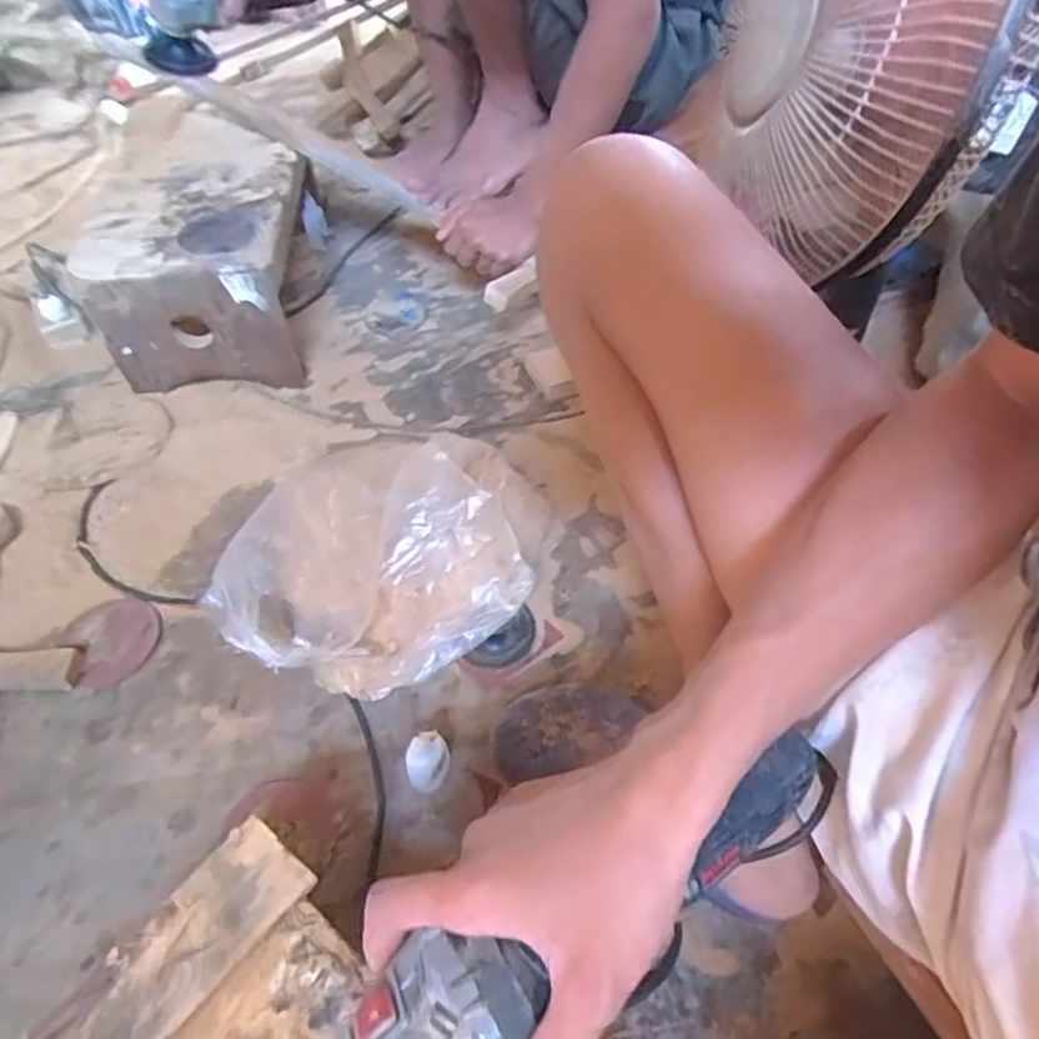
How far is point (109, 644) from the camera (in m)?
0.716
